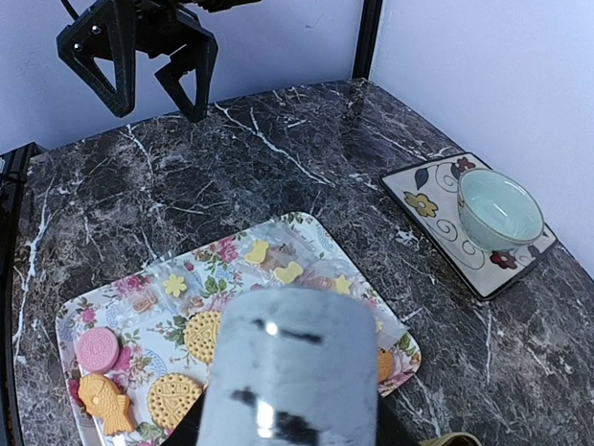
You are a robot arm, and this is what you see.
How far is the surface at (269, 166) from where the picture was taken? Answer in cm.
44.5
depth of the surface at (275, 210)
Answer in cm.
39.1
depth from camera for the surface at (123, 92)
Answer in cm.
18.0
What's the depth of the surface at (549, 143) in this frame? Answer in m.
0.395
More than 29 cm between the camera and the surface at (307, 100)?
yes
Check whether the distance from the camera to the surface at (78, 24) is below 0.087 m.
no
